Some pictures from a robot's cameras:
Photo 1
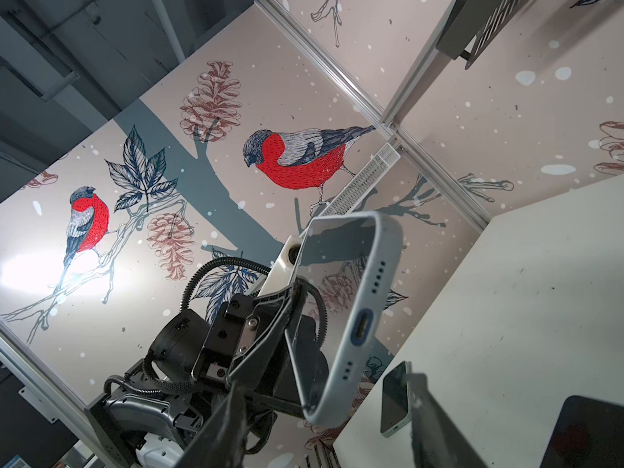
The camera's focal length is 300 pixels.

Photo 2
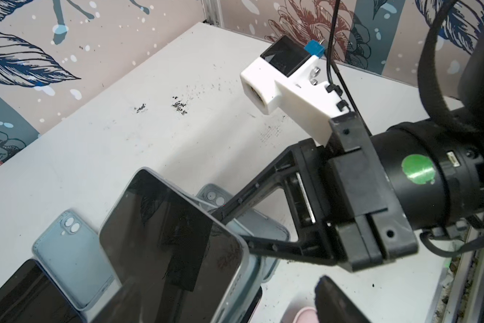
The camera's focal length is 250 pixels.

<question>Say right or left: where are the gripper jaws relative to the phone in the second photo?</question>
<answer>right</answer>
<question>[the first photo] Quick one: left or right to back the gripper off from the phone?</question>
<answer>left</answer>
